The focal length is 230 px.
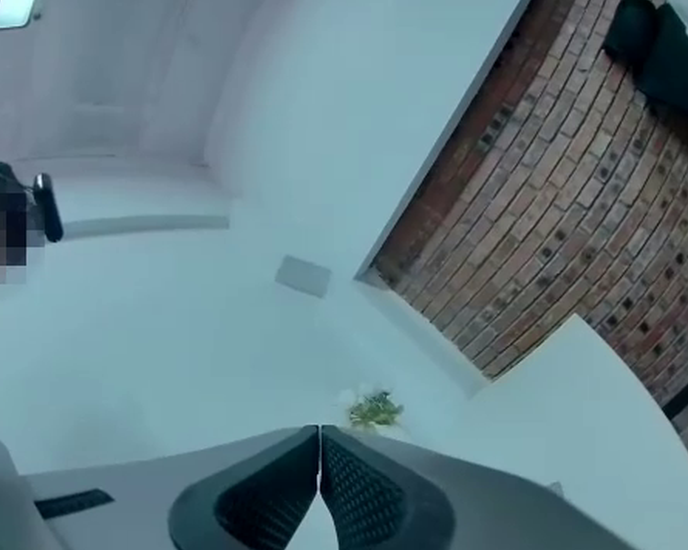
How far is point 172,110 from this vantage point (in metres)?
1.252

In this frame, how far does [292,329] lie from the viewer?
779 millimetres

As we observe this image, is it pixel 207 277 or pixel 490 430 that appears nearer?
pixel 490 430

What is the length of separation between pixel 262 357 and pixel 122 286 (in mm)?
504

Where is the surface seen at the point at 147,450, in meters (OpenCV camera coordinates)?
(-0.388, 0.340, 0.289)

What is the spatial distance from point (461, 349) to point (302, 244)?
0.826 m

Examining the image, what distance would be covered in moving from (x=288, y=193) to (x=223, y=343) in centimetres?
81.3

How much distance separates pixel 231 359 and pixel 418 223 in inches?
33.08

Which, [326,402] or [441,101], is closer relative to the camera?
[326,402]

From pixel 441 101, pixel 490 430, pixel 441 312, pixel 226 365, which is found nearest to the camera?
pixel 490 430

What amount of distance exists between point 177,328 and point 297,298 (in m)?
0.475

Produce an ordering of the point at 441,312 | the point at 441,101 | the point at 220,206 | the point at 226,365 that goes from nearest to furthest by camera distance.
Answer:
the point at 226,365 → the point at 441,101 → the point at 441,312 → the point at 220,206

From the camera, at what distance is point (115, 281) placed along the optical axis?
542 millimetres

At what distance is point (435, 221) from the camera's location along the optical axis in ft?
2.942

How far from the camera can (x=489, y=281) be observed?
0.799 metres

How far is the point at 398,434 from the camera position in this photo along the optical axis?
1.567 feet

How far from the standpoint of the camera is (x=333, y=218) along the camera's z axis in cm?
100.1

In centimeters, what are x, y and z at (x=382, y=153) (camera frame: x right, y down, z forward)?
(14.9, -45.8, 84.5)

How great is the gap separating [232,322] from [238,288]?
0.574 ft

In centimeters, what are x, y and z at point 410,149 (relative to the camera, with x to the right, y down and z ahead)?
(23.8, -44.9, 78.5)

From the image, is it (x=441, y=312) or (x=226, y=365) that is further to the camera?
(x=441, y=312)

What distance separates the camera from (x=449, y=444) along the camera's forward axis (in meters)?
0.538

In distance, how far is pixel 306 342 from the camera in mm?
768
